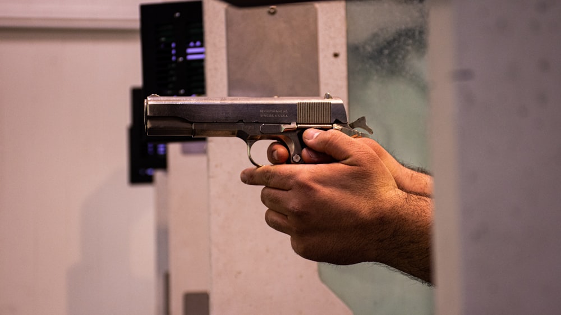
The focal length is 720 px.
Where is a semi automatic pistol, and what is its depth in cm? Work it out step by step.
Pixel: (248, 118)
Endpoints: (144, 115), (371, 130)
Size in the image = sqrt((371 - 144)**2 + (130 - 115)**2) = 227 px
True size ~ 21.2 cm
Depth = focal length * true size / size in the image = 720 * 21.2 / 227 = 67.2 cm
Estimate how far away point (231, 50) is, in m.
0.82
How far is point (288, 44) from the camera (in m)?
0.82
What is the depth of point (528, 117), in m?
0.38
